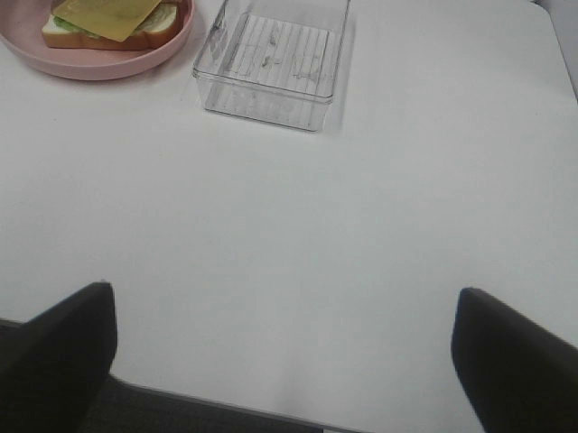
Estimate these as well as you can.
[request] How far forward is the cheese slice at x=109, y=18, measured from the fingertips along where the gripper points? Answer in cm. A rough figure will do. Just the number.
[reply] 41
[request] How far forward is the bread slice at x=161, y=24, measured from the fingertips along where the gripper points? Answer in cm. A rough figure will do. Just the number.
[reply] 41
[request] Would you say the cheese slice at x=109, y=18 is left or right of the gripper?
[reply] left
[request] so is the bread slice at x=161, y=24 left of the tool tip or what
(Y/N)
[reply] Y
